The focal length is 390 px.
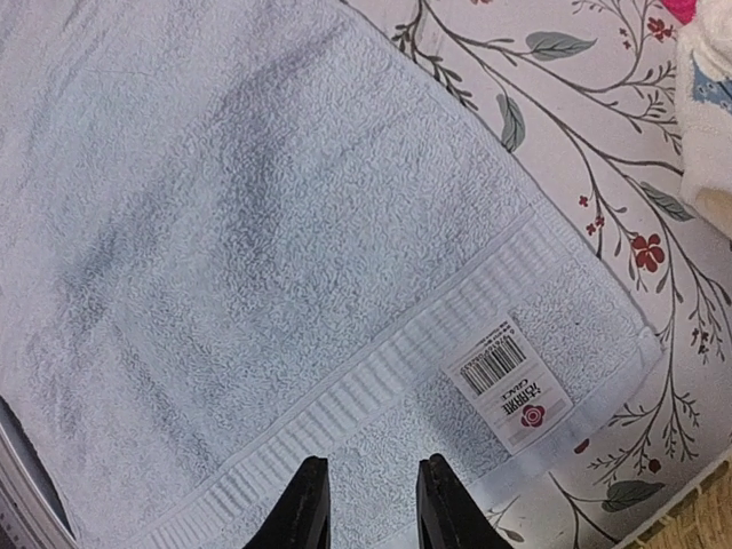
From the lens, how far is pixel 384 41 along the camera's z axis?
137 millimetres

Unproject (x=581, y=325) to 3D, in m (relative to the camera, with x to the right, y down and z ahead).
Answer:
(0.079, 0.020, 0.129)

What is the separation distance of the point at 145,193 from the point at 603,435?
220 mm

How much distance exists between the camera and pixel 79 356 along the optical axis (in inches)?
6.37

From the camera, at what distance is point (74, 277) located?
0.16m

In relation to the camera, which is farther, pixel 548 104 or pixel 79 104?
pixel 79 104

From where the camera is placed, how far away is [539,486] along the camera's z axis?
132 mm

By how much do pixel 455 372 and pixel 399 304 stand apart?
3.2 centimetres

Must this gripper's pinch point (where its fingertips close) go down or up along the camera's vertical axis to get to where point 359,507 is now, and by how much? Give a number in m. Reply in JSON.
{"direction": "down", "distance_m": 0.045}

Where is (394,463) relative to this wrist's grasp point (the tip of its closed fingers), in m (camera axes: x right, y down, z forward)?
(0.009, 0.023, 0.047)

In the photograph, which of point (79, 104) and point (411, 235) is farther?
point (79, 104)

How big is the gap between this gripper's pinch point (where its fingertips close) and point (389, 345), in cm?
5.3

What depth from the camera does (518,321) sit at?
5.22 inches

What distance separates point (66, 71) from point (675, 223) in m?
0.32

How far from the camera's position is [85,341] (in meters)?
0.16

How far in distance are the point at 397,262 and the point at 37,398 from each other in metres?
0.23

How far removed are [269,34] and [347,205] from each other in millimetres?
85

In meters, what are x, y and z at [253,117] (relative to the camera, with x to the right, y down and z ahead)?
(-0.046, -0.063, 0.145)

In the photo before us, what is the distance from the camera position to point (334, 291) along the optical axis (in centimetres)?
14.1

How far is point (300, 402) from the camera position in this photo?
0.474ft

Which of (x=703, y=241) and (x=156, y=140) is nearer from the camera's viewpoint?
(x=703, y=241)

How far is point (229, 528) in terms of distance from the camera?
152 mm

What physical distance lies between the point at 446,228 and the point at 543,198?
0.04 meters

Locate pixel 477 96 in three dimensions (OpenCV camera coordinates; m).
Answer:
(0.041, -0.066, 0.132)

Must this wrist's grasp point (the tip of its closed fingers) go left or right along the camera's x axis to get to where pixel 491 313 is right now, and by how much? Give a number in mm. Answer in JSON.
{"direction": "right", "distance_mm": 43}
